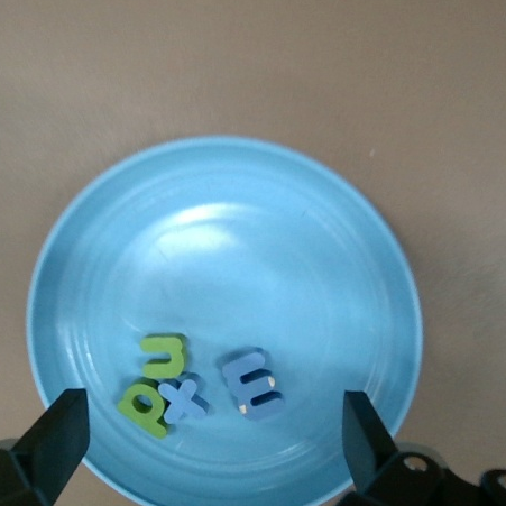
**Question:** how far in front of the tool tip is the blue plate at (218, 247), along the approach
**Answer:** Looks like 2.8 inches.

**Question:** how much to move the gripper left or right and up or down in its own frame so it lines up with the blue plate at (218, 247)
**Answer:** Move the gripper 0.1 inches to the left and 2.3 inches up.

